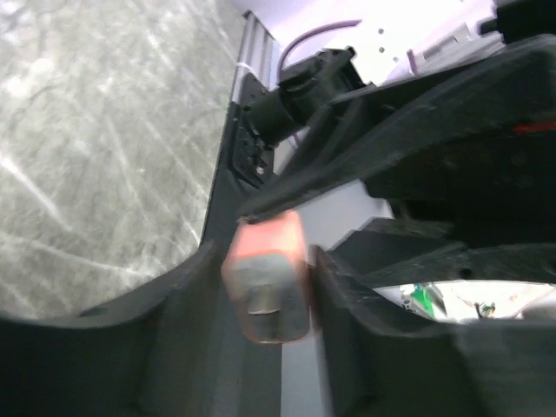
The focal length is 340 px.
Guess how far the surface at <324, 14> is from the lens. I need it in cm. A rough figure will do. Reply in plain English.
It's about 62 cm away.

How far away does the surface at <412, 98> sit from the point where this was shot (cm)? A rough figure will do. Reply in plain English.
The camera is 14 cm from the surface at <412, 98>.

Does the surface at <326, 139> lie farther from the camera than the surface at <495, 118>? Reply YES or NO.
YES

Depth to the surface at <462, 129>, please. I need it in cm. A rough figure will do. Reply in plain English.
Its depth is about 12 cm.

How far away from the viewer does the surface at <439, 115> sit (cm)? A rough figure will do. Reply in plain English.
Roughly 12 cm from the viewpoint.

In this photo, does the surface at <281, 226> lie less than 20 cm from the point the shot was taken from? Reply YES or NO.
YES

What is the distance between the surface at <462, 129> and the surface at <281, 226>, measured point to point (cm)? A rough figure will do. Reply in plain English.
Roughly 7 cm.

